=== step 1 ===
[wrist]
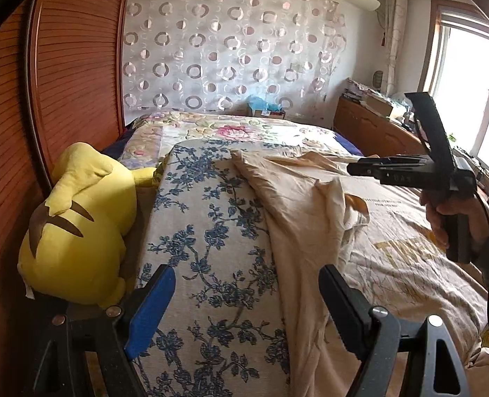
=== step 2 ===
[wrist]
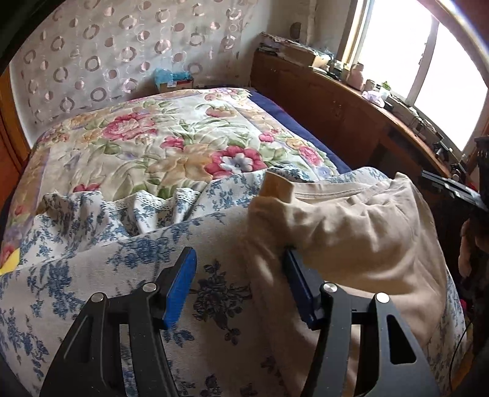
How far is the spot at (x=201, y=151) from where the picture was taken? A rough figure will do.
601 millimeters
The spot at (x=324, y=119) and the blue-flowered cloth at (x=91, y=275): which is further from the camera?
the spot at (x=324, y=119)
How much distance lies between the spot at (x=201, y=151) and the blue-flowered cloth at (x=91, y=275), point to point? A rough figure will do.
550 millimeters
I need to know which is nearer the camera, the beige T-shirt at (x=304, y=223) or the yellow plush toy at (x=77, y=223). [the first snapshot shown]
the beige T-shirt
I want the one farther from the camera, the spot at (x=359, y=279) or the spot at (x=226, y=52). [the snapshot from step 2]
the spot at (x=226, y=52)
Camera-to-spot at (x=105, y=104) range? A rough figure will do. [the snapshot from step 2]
1123 millimeters
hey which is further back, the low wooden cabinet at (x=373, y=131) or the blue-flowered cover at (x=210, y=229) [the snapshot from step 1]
the low wooden cabinet
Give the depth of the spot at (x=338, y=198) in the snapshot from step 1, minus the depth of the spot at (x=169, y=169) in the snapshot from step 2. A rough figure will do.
-280 millimeters
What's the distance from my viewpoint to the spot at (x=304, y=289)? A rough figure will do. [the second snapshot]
78 millimeters
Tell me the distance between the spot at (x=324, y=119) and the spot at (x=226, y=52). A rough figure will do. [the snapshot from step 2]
1099 millimeters
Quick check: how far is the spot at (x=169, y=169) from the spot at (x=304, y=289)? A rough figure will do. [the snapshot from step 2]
532 millimeters
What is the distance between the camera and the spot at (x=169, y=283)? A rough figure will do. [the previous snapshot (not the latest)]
103 millimeters
